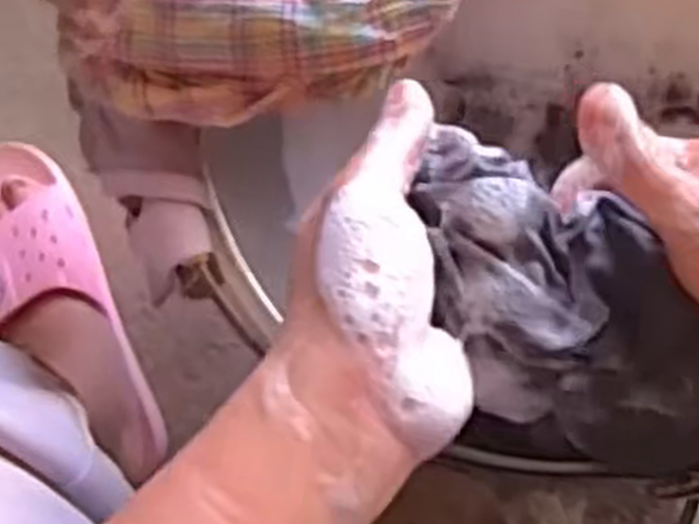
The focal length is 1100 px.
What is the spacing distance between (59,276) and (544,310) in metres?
0.413

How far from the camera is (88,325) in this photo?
0.694 metres

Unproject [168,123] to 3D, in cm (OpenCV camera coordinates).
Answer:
(-6.9, -5.4, 42.3)

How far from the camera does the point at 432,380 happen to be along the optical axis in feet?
1.109

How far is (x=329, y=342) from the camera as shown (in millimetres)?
330

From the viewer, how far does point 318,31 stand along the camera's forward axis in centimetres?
39.5

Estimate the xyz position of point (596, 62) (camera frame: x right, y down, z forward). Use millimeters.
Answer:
(127, -103, 556)

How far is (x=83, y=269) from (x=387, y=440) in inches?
16.75

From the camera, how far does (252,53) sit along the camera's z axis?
1.314 feet

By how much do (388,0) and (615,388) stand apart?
0.539 ft

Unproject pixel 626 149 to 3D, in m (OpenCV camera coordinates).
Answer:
(0.093, -0.038, 0.364)

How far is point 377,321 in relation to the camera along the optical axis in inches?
12.85

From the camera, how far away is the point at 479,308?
1.183 feet

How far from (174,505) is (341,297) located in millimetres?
75

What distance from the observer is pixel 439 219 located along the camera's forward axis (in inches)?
14.35

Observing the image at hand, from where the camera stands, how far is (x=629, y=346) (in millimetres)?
399
